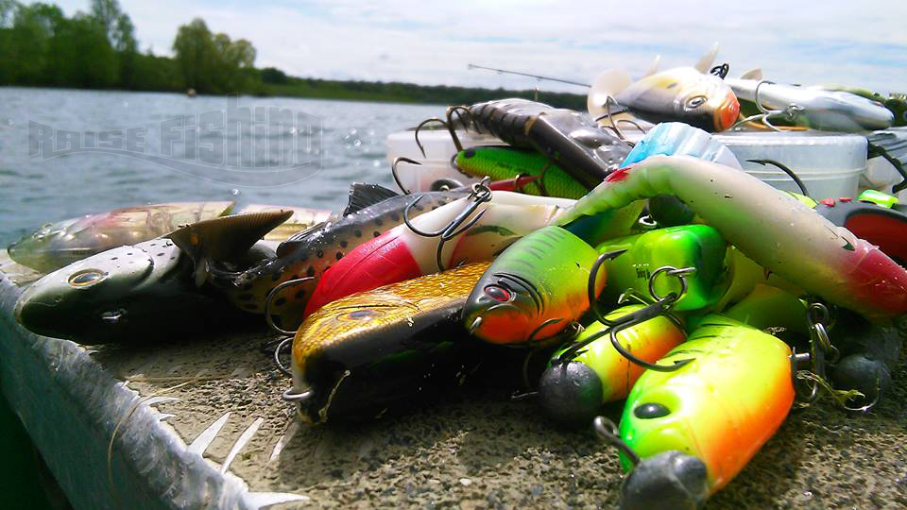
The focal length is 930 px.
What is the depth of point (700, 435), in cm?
25.3
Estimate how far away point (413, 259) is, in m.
0.366
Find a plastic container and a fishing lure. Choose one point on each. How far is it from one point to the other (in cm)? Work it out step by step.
Plastic container: pixel (805, 160), depth ~ 45.3 cm
Fishing lure: pixel (441, 240), depth ~ 36.7 cm
Gap across the image ~ 18.1 cm
Depth gap = 45.3 - 36.7 = 8.6 cm
Straight-line distance = sqrt(gap across the image**2 + depth gap**2) = sqrt(18.1**2 + 8.6**2) = 20.0 cm
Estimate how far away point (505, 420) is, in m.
0.311
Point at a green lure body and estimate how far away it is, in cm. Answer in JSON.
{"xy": [709, 403], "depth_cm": 26.1}
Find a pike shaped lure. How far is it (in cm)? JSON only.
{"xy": [384, 348], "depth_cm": 29.7}
